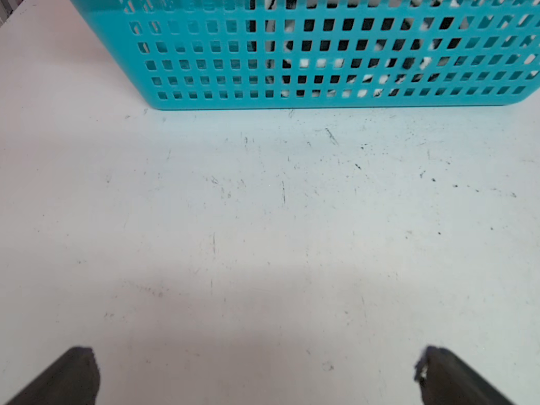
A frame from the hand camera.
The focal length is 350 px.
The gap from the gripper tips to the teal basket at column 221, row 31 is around 0.157 m.
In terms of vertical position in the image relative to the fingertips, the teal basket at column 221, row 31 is further up.
